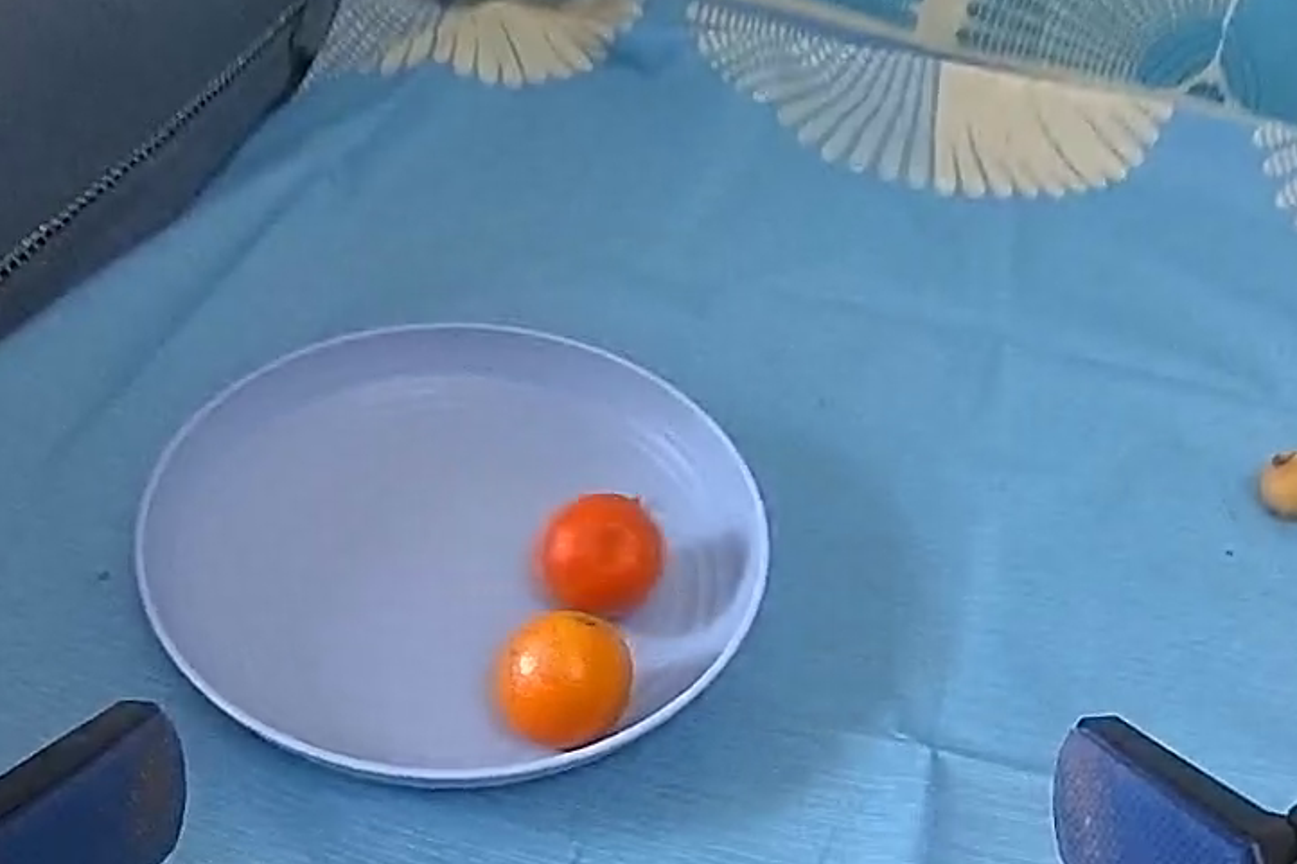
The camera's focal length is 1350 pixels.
Since the dark blue cushion at 42,15 won't move, the small orange fruit at 561,672 must go to the left in the image to meet it.
The vertical direction in the picture that takes the small orange fruit at 561,672 to the dark blue cushion at 42,15 is up.
